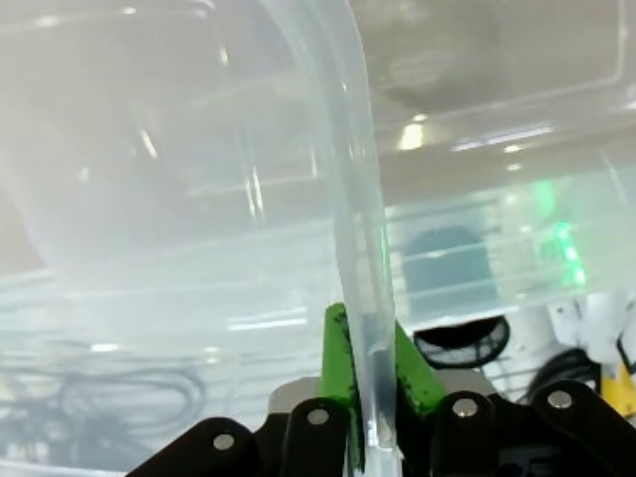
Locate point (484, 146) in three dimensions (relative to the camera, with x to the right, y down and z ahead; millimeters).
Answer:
(89, -49, 321)

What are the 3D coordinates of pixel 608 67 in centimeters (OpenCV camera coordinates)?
(15.2, -8.9, 29.0)

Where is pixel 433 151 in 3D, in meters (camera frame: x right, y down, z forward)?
(0.062, -0.046, 0.324)

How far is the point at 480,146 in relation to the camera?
321 millimetres

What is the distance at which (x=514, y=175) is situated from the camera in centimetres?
33.2

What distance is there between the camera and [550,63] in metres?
0.29

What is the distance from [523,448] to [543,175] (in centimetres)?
25.8

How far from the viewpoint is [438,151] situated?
32.4 centimetres

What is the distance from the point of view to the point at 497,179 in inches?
13.11

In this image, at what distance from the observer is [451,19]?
0.28 metres

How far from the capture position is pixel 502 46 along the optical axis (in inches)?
11.25

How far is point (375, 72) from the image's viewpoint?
0.972 ft

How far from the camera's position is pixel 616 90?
0.975 feet

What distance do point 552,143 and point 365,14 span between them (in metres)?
0.13

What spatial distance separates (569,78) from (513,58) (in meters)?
0.03
